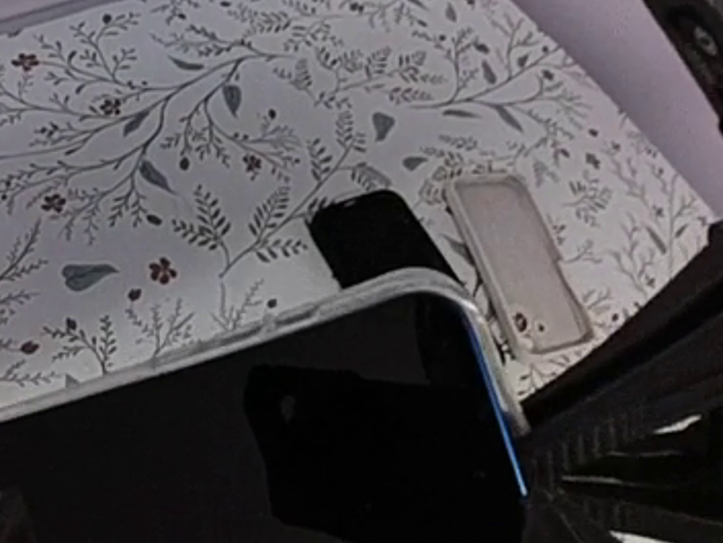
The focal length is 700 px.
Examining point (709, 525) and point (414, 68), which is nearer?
point (709, 525)

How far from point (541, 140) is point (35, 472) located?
52.1 centimetres

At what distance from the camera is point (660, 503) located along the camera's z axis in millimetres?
147

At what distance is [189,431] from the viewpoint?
0.15 meters

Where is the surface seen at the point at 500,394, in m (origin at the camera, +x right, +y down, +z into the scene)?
(0.029, 0.026, 0.143)

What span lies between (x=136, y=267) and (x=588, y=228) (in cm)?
36.1

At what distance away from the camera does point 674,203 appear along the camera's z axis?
62.3 centimetres

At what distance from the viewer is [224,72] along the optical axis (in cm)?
50.3

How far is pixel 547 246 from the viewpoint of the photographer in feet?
1.72

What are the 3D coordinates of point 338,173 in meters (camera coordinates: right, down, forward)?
(-0.016, -0.070, 0.493)

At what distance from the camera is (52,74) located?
44.4 centimetres

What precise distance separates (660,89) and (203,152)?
0.49m

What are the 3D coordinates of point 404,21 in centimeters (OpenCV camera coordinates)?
(4.3, -22.8, 61.4)

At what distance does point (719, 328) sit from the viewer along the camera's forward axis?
0.14m

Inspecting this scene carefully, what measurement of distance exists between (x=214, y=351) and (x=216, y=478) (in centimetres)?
2.9

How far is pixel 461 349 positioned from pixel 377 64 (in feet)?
1.53

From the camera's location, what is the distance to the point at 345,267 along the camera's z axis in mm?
445

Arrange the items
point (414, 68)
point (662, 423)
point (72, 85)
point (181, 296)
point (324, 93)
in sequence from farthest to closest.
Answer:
point (414, 68)
point (324, 93)
point (72, 85)
point (181, 296)
point (662, 423)

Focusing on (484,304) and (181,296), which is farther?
(484,304)

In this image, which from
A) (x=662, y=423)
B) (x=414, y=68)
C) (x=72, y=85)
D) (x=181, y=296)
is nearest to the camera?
(x=662, y=423)

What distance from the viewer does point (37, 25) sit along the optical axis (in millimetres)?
461

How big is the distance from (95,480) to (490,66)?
555mm

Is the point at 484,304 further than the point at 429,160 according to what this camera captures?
No
